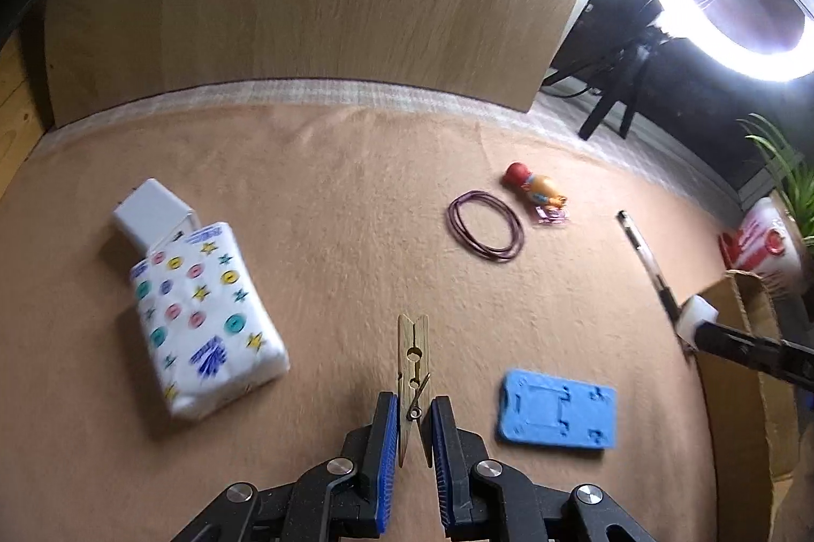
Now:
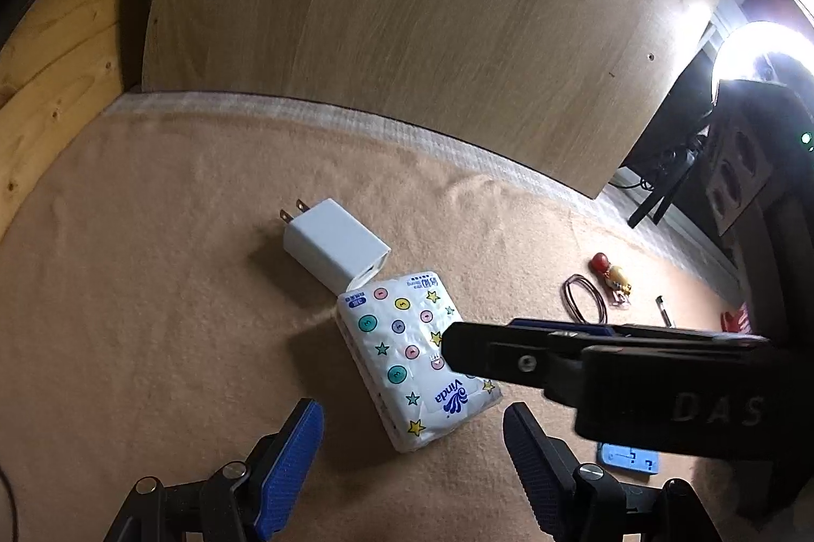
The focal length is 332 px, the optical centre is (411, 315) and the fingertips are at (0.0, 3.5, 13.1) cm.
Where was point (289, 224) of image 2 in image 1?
[114, 213]
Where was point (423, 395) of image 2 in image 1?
[178, 356]
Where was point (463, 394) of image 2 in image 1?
[222, 352]
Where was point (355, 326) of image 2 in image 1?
[136, 295]
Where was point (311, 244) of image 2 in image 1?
[125, 225]
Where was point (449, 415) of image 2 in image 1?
[205, 376]
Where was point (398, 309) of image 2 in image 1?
[170, 269]
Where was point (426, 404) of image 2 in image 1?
[180, 366]
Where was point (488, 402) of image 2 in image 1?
[262, 361]
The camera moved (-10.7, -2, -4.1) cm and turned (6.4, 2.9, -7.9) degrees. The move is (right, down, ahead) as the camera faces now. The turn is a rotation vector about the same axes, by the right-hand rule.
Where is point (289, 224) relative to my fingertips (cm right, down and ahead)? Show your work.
In image 1: (114, 213)
Lens distortion: too large to triangulate
Depth by eye ≈ 16.8 cm
Right of the camera ≈ -6.7 cm
Down from the camera ≈ -5.0 cm
Offset = (right, down, depth) − fingertips = (-6.7, -5.0, 16.8) − (0.0, 3.5, 13.1) = (-6.7, -8.5, 3.7) cm
If I closed now, would that point be between the fingertips? no
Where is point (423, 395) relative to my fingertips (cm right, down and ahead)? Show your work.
In image 1: (178, 356)
Lens distortion: too large to triangulate
Depth by eye ≈ 14.3 cm
Right of the camera = (x − centre x) × depth ÷ focal length = (423 − 411) × 14.3 ÷ 332 = 0.5 cm
Down from the camera = (y − centre y) × depth ÷ focal length = (395 − 315) × 14.3 ÷ 332 = 3.4 cm
Offset = (right, down, depth) − fingertips = (0.5, 3.4, 14.3) − (0.0, 3.5, 13.1) = (0.5, -0.1, 1.2) cm
If I closed now, would that point be between the fingertips? maybe
